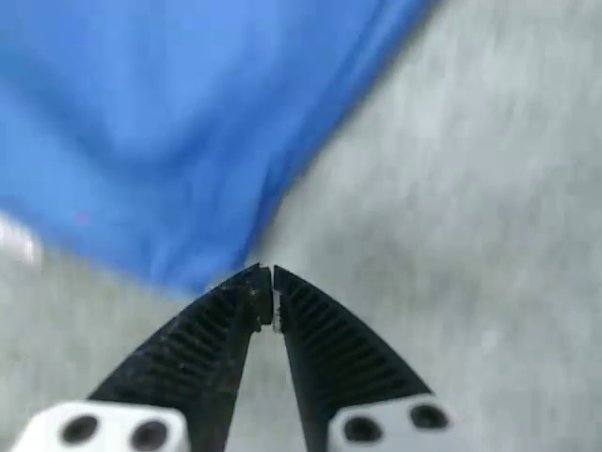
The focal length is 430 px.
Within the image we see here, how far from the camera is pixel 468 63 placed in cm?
12.2

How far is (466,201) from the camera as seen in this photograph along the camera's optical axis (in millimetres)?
137

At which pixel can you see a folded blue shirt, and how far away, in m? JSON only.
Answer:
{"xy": [142, 113], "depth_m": 0.130}

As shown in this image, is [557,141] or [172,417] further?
[557,141]

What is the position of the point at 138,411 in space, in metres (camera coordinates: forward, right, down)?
(0.077, -0.028, 0.034)

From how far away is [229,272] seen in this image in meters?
0.15

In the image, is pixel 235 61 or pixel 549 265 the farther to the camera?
pixel 549 265

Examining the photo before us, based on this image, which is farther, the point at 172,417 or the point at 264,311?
the point at 264,311

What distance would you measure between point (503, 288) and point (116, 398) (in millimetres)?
126

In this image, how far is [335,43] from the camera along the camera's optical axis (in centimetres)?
12.1

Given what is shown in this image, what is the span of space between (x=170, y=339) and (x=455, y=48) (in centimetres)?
10.8

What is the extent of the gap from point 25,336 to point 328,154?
0.14 meters

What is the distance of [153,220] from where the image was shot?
0.14 m

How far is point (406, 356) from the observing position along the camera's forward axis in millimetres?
161

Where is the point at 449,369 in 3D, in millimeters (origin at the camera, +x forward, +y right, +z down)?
(163, 58, 56)

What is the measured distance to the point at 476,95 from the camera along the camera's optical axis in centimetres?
12.5

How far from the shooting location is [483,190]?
13.5 cm

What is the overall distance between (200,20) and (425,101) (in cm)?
6.8
